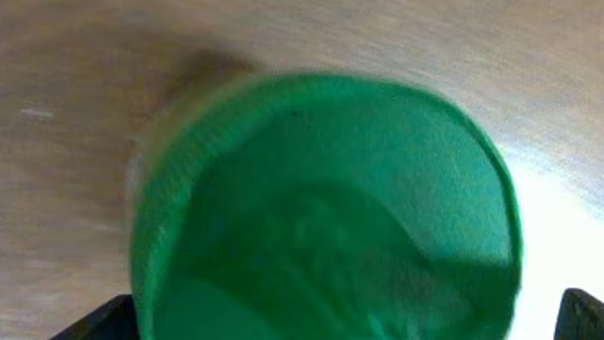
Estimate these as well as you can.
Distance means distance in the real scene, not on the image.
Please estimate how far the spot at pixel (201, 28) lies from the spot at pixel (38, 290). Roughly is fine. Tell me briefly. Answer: ~8 centimeters
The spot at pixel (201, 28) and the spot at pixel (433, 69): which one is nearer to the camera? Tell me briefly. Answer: Looks like the spot at pixel (201, 28).
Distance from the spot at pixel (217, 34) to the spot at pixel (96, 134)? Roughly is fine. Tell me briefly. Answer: Somewhere around 4 centimeters.
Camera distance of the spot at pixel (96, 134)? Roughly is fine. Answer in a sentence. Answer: That's 15 centimeters.
